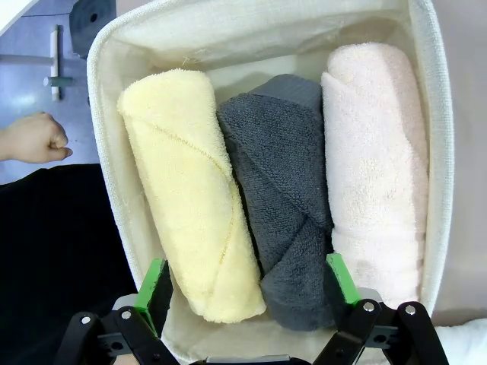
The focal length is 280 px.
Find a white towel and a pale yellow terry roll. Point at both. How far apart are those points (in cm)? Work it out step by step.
White towel: at (374, 122), depth ≈ 14.5 cm
Pale yellow terry roll: at (166, 109), depth ≈ 17.0 cm
Offset in the image plane ≈ 12.7 cm
Depth offset = 17.0 − 14.5 = 2.5 cm
Total distance = √(offset in the image plane² + depth offset²) = √(12.7² + 2.5²) = 12.9 cm
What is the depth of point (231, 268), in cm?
20.3
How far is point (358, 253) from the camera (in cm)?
15.7
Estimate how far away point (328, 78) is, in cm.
16.3
